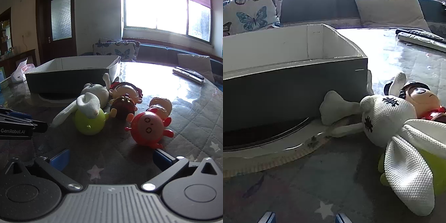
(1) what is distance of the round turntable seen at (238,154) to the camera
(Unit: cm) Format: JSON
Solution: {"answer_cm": 23.4}
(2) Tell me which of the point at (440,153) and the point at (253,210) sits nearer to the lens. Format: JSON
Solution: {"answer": "point at (440,153)"}
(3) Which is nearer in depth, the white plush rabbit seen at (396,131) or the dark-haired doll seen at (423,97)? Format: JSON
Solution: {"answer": "white plush rabbit"}
